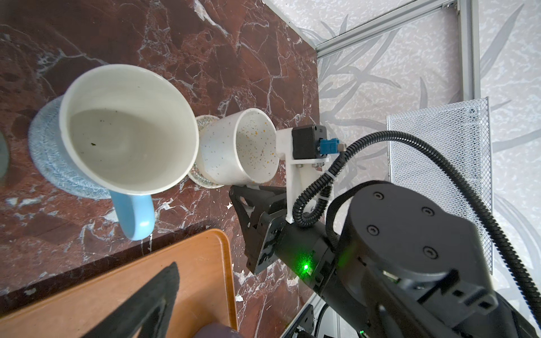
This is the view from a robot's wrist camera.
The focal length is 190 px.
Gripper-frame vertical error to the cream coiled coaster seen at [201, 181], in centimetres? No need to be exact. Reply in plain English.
The TCP, moving up or down in the end effector's frame to center on the cream coiled coaster seen at [201, 181], needs to go 5 centimetres down.
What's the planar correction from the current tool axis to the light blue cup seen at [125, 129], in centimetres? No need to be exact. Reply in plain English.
Move 16 centimetres to the left and 3 centimetres up.
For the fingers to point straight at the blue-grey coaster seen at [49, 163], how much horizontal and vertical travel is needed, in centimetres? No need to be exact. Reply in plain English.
Shift it 19 centimetres to the left and 2 centimetres up.
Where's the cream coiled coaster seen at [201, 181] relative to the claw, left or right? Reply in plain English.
The cream coiled coaster seen at [201, 181]? left.
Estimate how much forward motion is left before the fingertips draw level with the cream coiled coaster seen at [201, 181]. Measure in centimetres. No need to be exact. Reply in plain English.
The cream coiled coaster seen at [201, 181] is 18 centimetres ahead.
